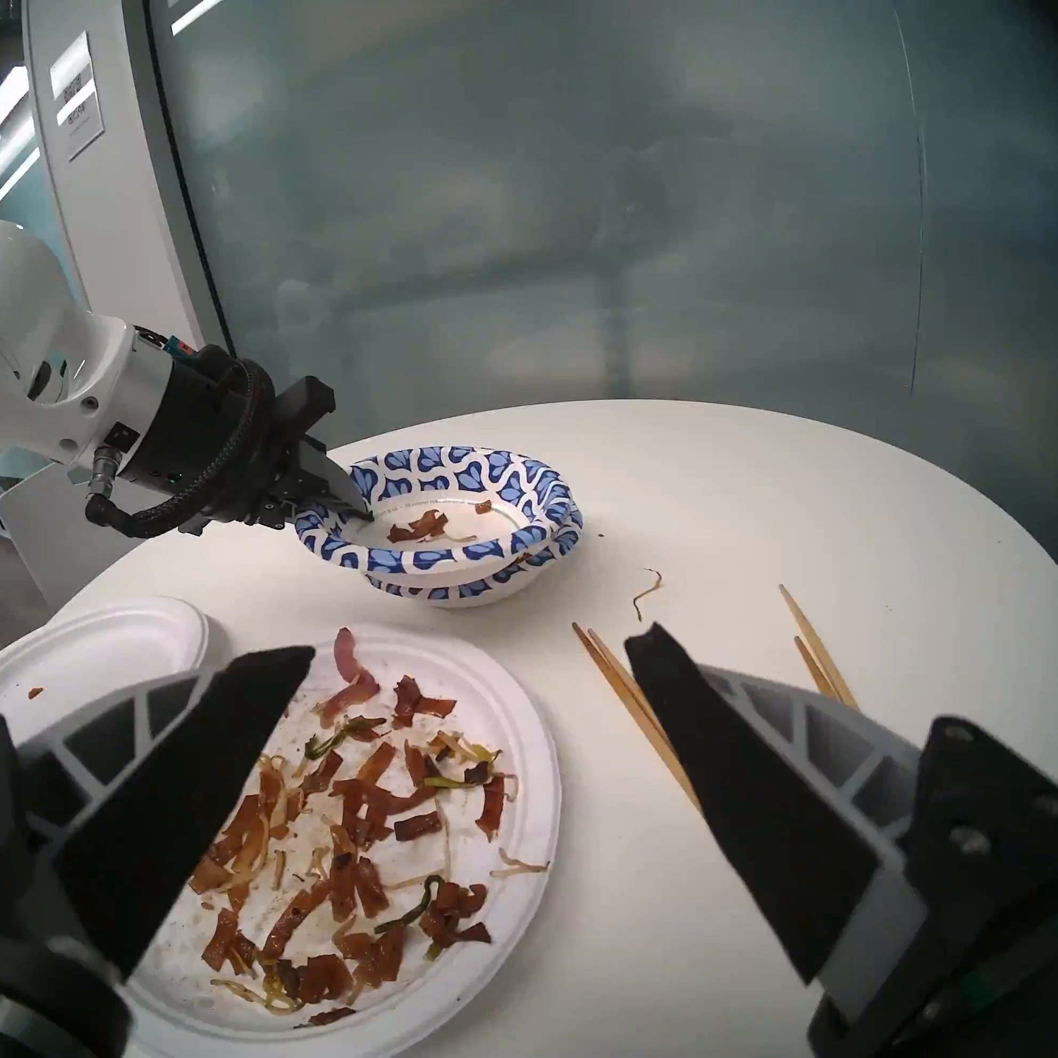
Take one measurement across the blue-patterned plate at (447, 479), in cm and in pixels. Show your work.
True size ≈ 17.8 cm
Edge pixels: (298, 534), (575, 503)
Size in the image = √((575 - 298)² + (534 - 503)²) = 279 px
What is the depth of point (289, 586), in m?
0.467
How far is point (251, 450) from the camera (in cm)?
27.6
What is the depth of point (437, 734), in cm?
28.4
